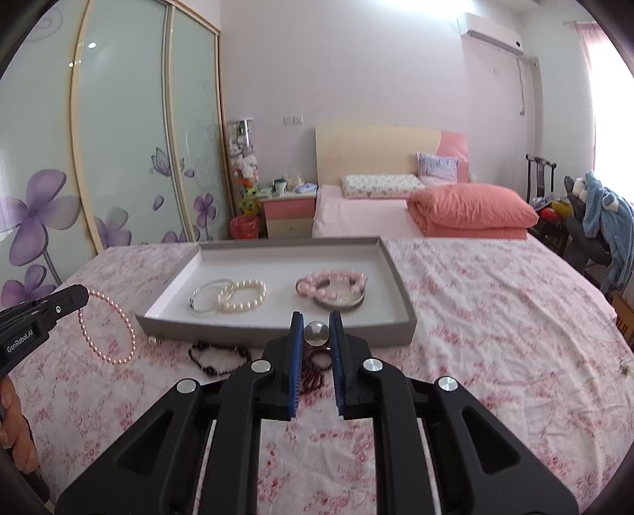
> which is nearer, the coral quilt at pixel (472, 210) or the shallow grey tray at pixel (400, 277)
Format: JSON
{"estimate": "shallow grey tray"}
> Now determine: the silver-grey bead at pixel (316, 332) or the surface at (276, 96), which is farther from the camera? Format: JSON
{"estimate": "surface at (276, 96)"}
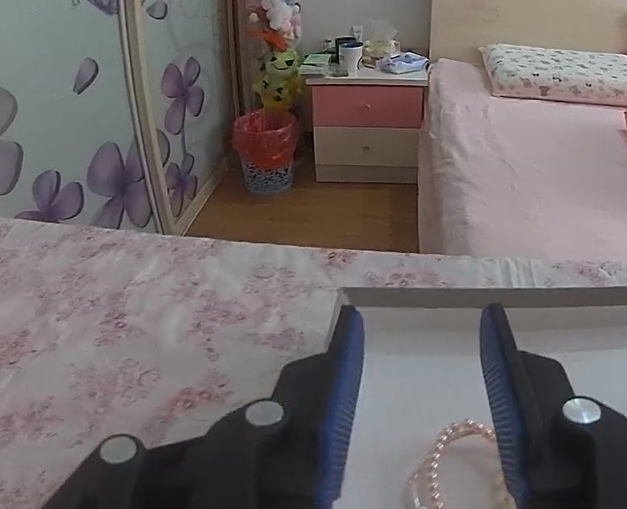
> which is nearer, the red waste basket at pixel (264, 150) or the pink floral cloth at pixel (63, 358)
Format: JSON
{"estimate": "pink floral cloth"}
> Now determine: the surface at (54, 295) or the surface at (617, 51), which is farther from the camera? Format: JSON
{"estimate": "surface at (617, 51)"}
